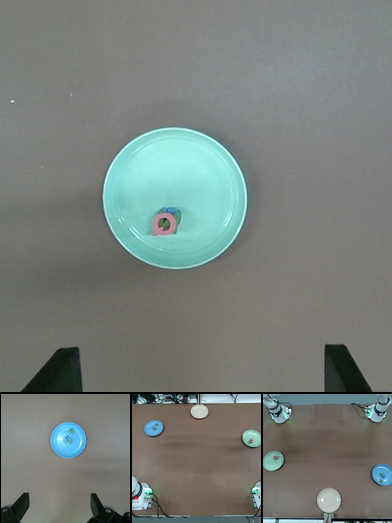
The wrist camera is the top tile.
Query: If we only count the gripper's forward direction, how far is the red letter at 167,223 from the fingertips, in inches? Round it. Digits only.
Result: 16
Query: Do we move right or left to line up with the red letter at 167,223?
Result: left
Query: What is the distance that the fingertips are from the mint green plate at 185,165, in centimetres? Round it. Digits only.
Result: 43
